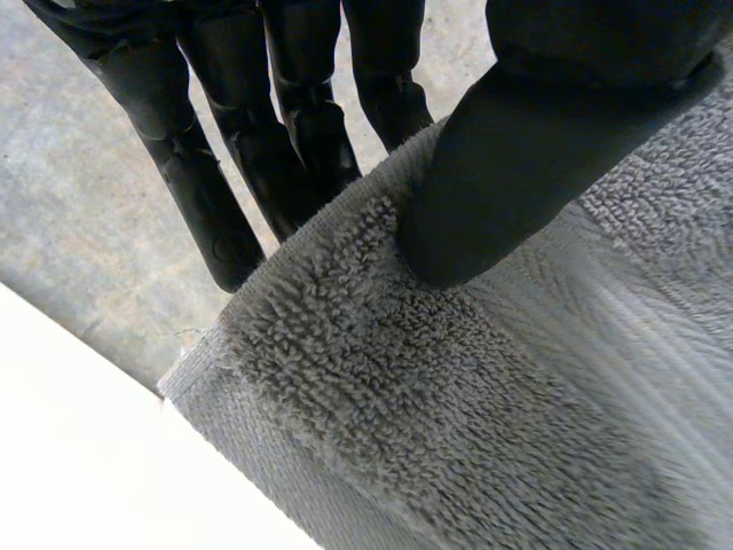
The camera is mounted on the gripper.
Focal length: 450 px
distance between the surface at (102, 163) and the surface at (113, 307): 19 centimetres
straight-line distance the surface at (183, 471) to the surface at (157, 517): 5 centimetres
nearer of the surface at (102, 163) and the surface at (157, 517): the surface at (157, 517)
the surface at (183, 471) observed depth: 48 centimetres
